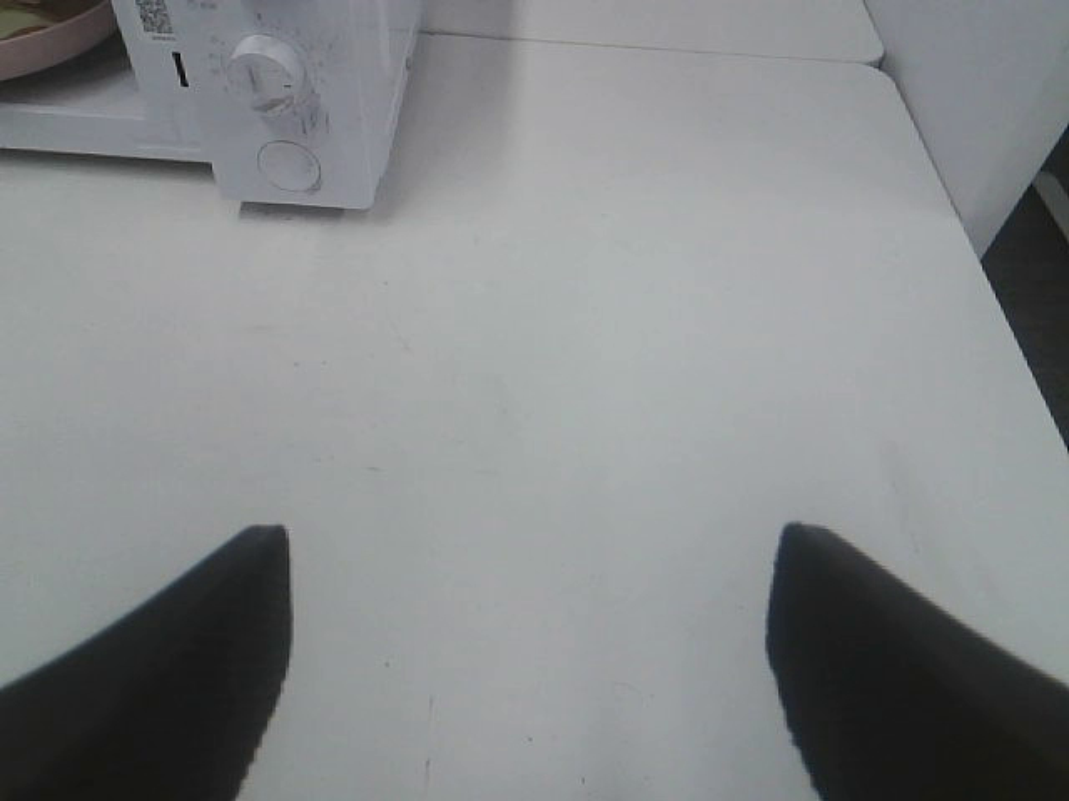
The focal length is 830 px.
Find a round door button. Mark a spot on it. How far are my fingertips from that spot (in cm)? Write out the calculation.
Where the fingertips would meet: at (535, 584), depth ≈ 12.0 cm
Round door button: at (288, 166), depth ≈ 48.9 cm
Forward = object depth - fingertip depth = 48.9 - 12.0 = 36.9 cm
Right of the fingertips ≈ -14.4 cm
Down from the fingertips ≈ -14.9 cm
Total distance = √(forward² + right² + down²) = √(36.9² + (-14.4)² + (-14.9)²) = 42.3 cm
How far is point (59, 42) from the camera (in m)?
0.511
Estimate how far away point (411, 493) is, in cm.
40.9
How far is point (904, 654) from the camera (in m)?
0.085
